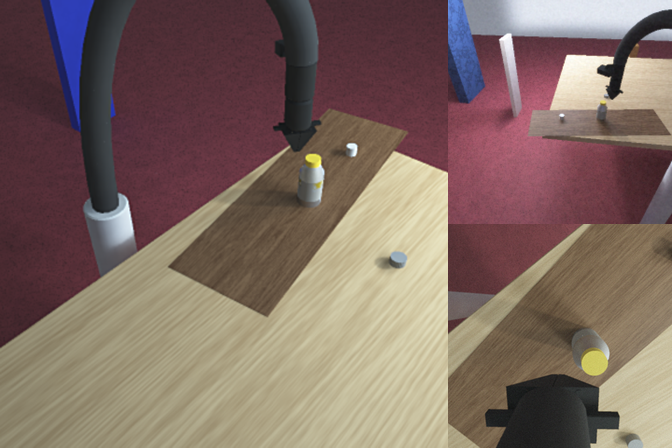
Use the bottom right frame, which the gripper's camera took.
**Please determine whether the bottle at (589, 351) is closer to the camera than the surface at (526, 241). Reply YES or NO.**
YES.

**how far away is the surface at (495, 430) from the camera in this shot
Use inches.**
13.3in.

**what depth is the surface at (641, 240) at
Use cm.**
25.4cm.

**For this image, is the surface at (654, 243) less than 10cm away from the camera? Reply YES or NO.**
NO.

